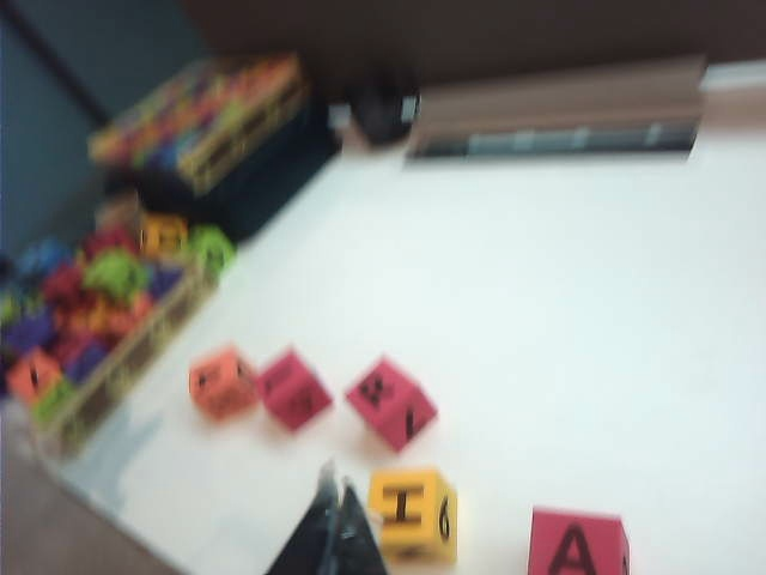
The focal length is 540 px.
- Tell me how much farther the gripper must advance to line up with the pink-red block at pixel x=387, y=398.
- Approx. 0.264 metres.
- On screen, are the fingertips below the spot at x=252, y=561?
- No.
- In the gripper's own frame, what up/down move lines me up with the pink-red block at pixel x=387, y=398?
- 0.224 metres down.
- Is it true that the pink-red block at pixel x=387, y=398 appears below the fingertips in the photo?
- No.
